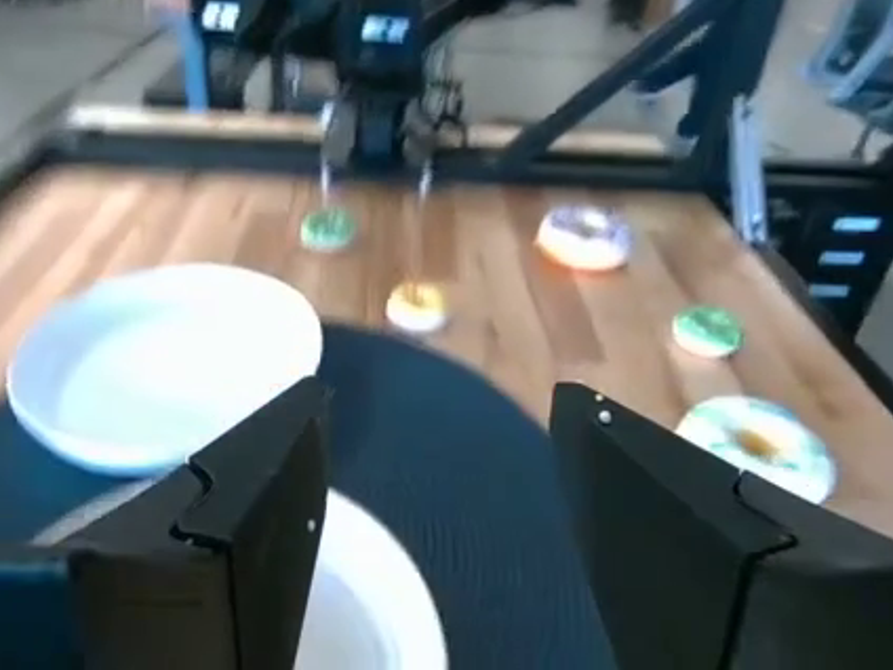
Q1. The white plate at (165, 352), relative to the gripper: left side or right side?
A1. left

Q2. What's the camera depth reading for the white plate at (165, 352)? (Unit: meters) Round it.
A2. 0.47 metres

